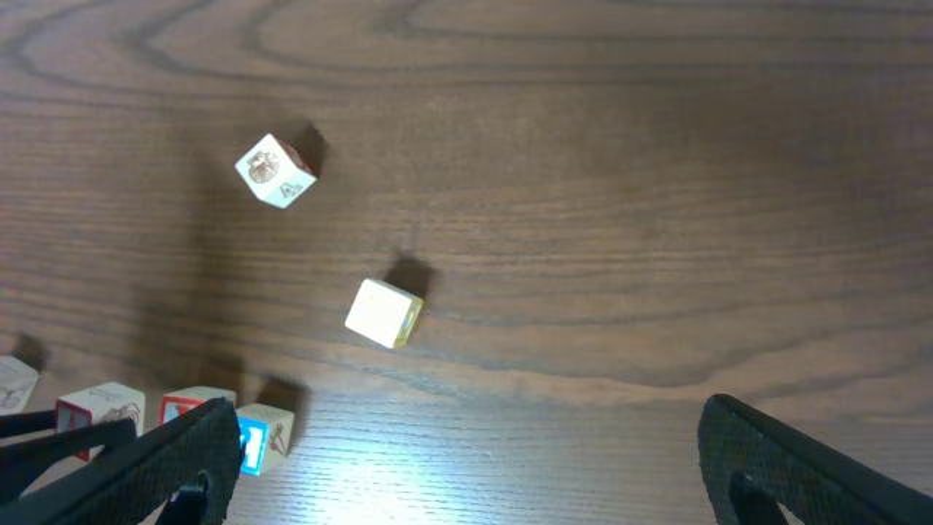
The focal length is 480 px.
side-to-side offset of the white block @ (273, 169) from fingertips Roughly 4.5 in to the left.
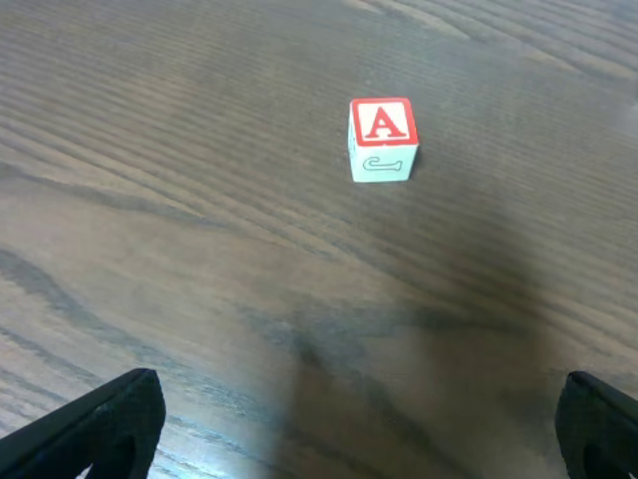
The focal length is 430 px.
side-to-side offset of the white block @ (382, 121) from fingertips Roughly 0.5 in to the right.
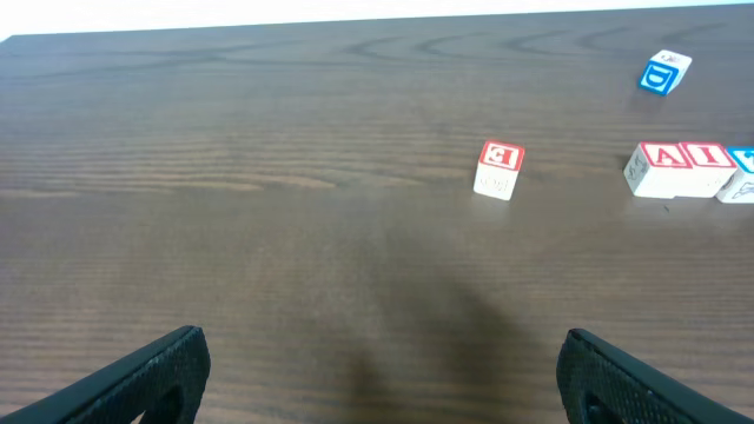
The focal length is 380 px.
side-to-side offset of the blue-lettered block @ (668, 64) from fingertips Roughly 11.2 in to the right.
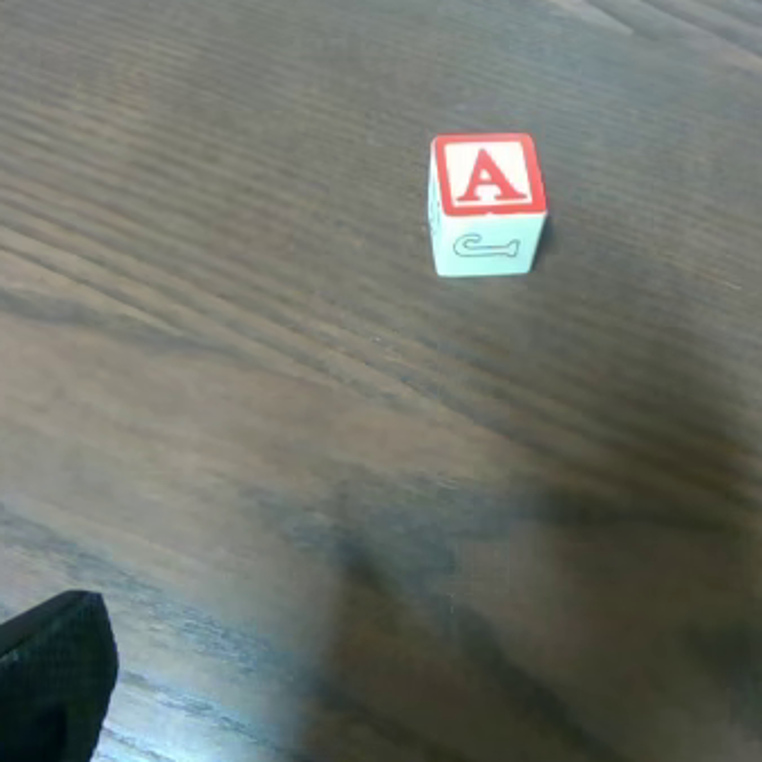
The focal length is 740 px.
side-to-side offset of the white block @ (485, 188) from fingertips Roughly 0.5 in to the right.
